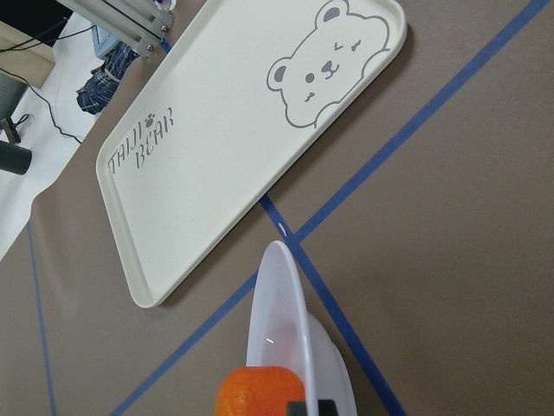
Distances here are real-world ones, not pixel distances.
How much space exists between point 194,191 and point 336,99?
18.0 cm

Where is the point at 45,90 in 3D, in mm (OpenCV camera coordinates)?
(-638, -319, 1096)

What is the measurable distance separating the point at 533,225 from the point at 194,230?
0.295 m

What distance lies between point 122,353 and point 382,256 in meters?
0.314

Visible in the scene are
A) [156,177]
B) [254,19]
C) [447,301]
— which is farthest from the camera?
[156,177]

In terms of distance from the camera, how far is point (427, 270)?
0.264 metres

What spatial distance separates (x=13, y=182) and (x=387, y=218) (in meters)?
1.121

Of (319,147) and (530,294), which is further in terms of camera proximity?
(319,147)

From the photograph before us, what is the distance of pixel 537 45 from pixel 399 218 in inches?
5.55

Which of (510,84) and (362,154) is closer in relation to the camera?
(510,84)

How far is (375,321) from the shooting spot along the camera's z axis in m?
0.277

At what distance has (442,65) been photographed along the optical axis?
29.2 cm

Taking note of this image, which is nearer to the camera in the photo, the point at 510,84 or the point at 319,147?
the point at 510,84

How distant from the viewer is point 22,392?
552mm

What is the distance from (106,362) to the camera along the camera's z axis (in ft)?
1.486

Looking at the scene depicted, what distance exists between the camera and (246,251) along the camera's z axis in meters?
0.364

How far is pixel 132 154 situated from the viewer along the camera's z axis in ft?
1.707

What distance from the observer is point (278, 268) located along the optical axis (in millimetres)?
267

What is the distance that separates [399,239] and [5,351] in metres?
0.636

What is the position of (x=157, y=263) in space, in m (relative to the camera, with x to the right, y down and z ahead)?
(-0.132, 0.062, 0.436)

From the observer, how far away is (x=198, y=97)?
1.515 feet

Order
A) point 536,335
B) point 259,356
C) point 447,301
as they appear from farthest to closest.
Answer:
1. point 259,356
2. point 447,301
3. point 536,335

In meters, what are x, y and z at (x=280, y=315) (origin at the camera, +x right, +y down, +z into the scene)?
(0.001, 0.074, 0.271)
